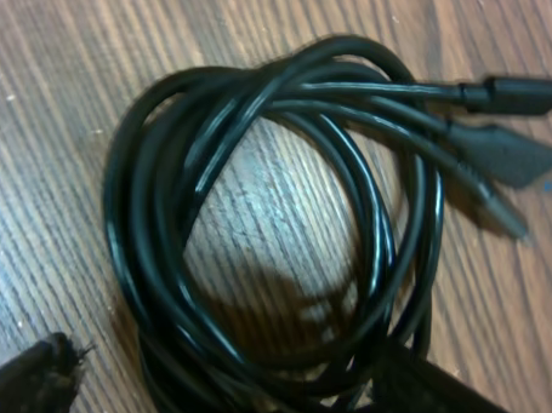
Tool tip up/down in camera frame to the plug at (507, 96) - Up
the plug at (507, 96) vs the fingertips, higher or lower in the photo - Higher
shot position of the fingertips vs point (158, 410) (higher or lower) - Higher
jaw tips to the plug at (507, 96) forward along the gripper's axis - 3.9 centimeters
